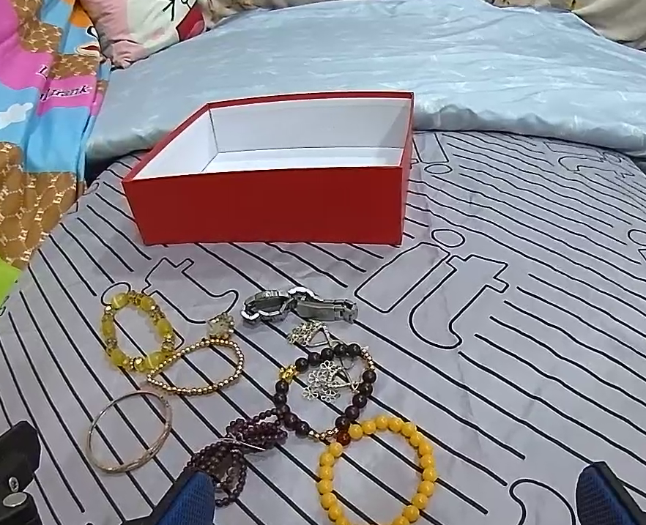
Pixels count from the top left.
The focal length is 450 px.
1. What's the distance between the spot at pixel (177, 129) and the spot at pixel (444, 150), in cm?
27.7 cm
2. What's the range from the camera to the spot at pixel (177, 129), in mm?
435 mm
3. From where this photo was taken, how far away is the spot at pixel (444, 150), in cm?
46.7 cm
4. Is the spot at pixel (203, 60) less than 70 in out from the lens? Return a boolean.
true
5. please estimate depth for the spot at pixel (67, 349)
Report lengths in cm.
29.9 cm
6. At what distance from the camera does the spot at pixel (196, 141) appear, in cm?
47.0 cm
